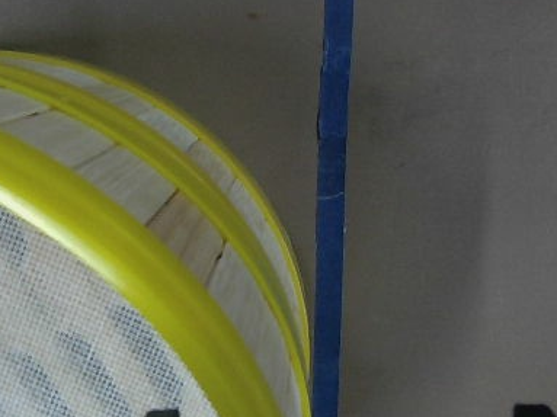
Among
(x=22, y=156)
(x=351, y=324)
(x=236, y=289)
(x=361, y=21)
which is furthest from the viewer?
(x=351, y=324)

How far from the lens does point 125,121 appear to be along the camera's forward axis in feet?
0.589

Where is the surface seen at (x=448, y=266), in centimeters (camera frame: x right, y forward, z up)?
(6.2, 24.8, -2.1)

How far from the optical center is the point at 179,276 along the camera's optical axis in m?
0.128

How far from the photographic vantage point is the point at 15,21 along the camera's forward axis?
23.1 centimetres

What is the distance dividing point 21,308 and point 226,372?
6.2 cm

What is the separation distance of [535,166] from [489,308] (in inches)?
2.19

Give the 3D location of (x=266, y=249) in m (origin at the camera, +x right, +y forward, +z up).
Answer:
(-0.003, 0.199, -0.012)

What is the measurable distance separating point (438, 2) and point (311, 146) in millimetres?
65

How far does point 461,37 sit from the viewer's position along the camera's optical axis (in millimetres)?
227

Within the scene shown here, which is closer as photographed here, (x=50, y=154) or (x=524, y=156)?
(x=50, y=154)

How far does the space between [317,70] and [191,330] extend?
0.430 feet

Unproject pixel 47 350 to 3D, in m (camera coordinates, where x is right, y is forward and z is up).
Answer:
(-0.056, 0.165, -0.034)

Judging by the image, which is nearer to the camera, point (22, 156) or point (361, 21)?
point (22, 156)

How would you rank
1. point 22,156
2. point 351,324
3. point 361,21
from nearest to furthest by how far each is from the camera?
1. point 22,156
2. point 361,21
3. point 351,324

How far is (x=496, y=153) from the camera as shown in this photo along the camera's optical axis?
237mm

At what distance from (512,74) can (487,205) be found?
47 millimetres

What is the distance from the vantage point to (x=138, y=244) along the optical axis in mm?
126

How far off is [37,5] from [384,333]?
0.170 metres

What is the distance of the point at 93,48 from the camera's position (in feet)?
0.762

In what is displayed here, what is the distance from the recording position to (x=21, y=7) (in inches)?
9.04

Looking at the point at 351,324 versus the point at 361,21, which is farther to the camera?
the point at 351,324

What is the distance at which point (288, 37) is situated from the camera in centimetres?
22.9
